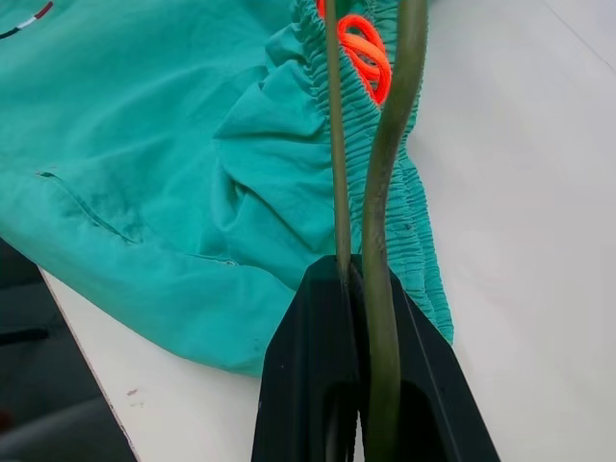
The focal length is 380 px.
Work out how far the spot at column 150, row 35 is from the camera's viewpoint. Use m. 0.183 m
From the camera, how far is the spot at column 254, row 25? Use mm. 200 mm
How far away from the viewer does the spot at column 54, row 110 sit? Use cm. 16.6 cm
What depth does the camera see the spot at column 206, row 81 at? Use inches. 7.2 in
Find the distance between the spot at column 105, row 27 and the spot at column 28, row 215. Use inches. 3.8 in
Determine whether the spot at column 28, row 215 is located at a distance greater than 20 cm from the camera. no
